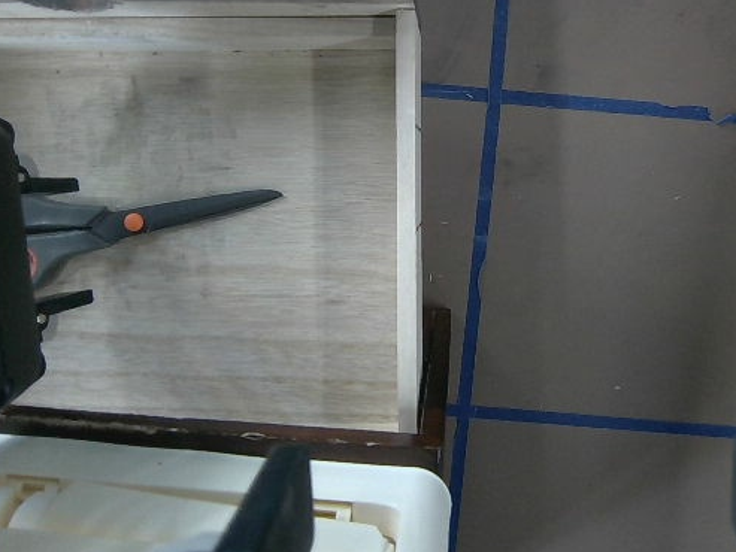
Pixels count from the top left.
[INFO] delta to the scissors (gripper frame): left 8.9 inches, up 0.9 inches, forward 8.2 inches
